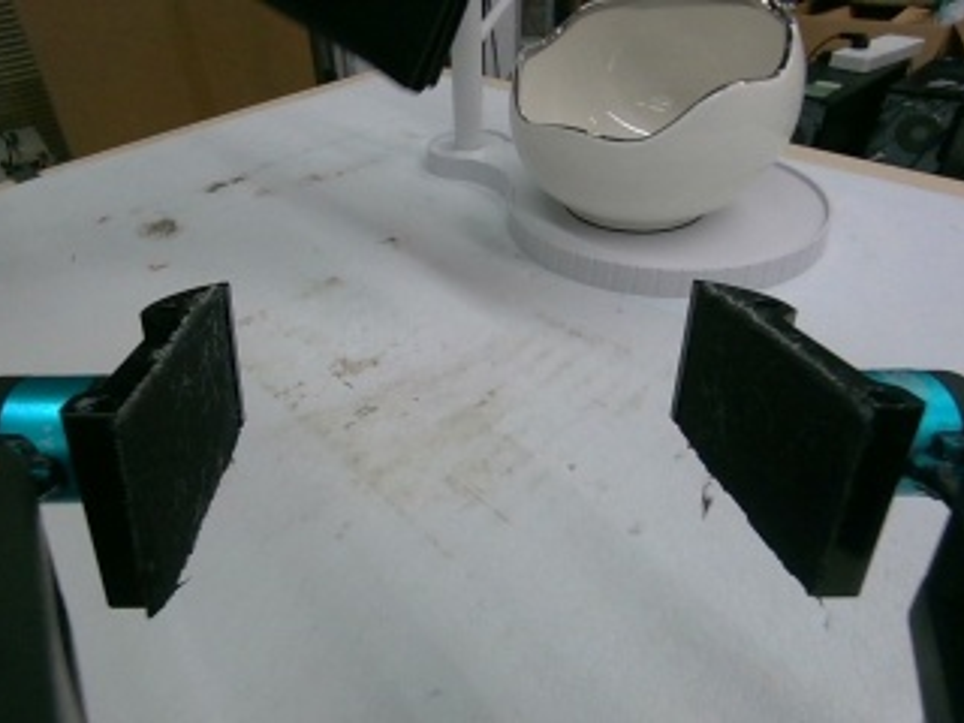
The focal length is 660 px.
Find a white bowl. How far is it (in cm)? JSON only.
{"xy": [658, 91], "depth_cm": 36.2}
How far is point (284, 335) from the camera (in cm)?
31.1
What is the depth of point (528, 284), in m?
0.32
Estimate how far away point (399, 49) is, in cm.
25.8
